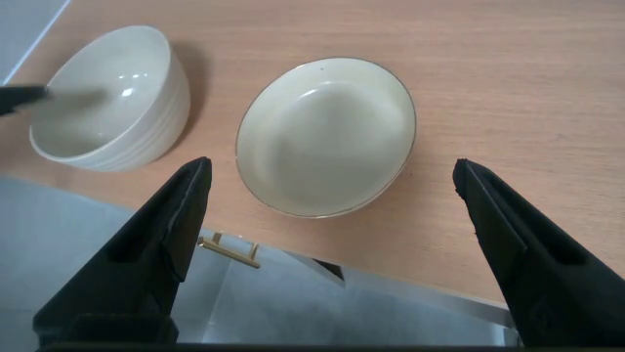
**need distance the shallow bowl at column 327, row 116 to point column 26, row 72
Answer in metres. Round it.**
0.45

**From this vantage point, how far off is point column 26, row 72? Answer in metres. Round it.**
0.44

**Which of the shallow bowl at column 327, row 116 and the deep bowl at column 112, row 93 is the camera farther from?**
deep bowl

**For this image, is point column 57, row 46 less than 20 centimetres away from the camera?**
No.

